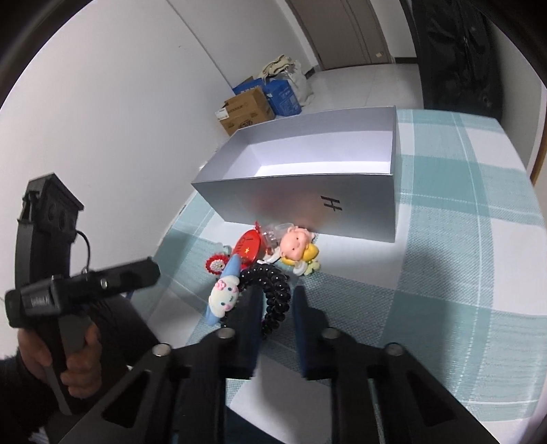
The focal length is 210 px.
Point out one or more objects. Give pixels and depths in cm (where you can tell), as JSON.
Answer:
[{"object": "silver box", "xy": [308, 205], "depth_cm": 14.7}, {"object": "black bead bracelet", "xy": [272, 290]}]

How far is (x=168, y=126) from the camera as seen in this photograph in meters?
0.941

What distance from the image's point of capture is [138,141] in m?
0.831

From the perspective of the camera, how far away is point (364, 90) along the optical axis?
1.274 m

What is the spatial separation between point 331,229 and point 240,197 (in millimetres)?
81

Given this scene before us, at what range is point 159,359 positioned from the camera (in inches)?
2.17

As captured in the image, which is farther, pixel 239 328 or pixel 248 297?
pixel 248 297

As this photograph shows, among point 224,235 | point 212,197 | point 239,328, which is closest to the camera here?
point 239,328

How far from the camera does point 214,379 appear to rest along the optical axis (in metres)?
0.050

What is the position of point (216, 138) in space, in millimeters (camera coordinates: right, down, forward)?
(-348, -512, 1188)

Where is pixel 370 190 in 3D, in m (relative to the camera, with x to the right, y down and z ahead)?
(0.055, -0.018, 0.110)

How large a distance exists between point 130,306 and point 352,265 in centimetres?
27.7

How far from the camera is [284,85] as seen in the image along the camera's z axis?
3.937 feet

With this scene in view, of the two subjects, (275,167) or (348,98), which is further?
(348,98)

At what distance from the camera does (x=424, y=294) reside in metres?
0.103

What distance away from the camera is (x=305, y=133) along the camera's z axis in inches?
8.22

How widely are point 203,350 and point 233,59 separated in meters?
1.658

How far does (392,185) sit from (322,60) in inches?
105.13
